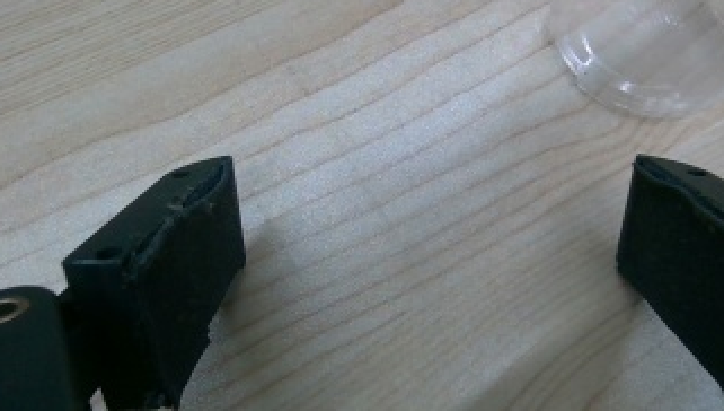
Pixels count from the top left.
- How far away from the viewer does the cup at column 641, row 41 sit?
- 12.0 centimeters
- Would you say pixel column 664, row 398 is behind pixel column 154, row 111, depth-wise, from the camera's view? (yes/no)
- no
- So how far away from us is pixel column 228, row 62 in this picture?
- 12.3 centimeters
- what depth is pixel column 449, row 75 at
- 11.9 centimeters
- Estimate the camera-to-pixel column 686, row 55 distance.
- 11.8 centimeters
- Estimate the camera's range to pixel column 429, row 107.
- 11.5 centimeters
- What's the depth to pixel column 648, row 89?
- 11.4 centimeters
